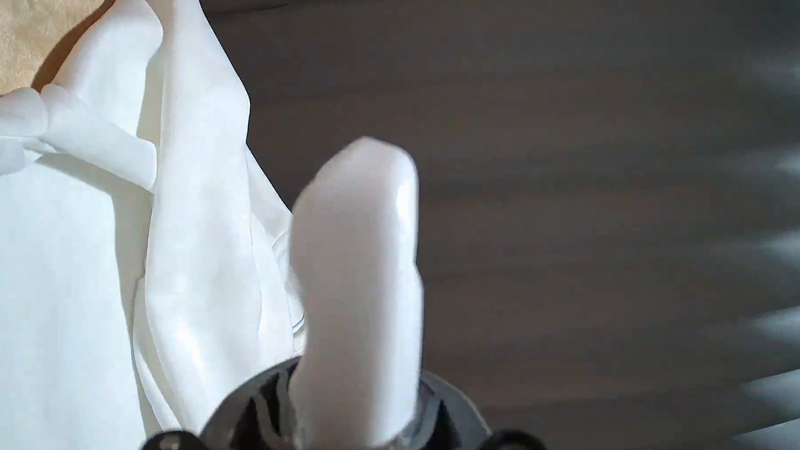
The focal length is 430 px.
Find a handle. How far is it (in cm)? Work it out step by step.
Location: (361, 324)
Edge pixels: (296, 367), (421, 371)
Apparent size = √((421 - 296)² + (371 - 367)²) = 125 px
Actual size ≈ 2.7 cm
Distance = focal length × actual size / apparent size = 430 × 2.7 / 125 = 9.3 cm
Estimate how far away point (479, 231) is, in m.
0.998
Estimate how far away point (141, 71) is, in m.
0.241
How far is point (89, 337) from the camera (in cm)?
22.5
